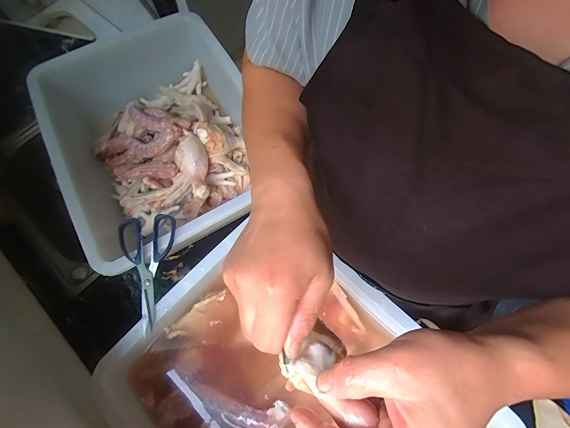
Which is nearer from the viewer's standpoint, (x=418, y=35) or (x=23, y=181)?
(x=418, y=35)

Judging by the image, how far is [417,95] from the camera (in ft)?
0.697

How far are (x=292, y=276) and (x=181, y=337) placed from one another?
378 millimetres

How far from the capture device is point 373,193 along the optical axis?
0.945 feet

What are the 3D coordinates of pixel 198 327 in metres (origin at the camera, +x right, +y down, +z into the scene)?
(-0.142, 0.184, 0.509)

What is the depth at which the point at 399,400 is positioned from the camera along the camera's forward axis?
181mm

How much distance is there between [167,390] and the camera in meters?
0.483

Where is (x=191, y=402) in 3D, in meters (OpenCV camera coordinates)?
(-0.140, 0.284, 0.470)

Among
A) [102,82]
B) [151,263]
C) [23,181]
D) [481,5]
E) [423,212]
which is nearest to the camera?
[481,5]

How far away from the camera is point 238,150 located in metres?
0.693

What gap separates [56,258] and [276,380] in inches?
22.49

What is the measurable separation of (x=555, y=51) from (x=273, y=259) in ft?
0.649

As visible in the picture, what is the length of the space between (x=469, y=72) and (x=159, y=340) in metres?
0.528

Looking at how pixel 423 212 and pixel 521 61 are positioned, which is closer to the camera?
pixel 521 61

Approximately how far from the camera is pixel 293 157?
0.886 feet

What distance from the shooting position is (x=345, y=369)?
0.639 feet

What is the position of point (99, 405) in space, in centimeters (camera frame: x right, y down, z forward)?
(-26.4, 27.3, 44.6)

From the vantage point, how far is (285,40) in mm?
298

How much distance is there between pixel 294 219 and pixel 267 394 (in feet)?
1.201

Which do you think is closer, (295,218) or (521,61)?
(521,61)

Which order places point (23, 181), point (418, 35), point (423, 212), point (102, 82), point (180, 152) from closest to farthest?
1. point (418, 35)
2. point (423, 212)
3. point (180, 152)
4. point (102, 82)
5. point (23, 181)

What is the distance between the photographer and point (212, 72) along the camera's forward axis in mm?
766

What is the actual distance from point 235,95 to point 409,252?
0.610 m
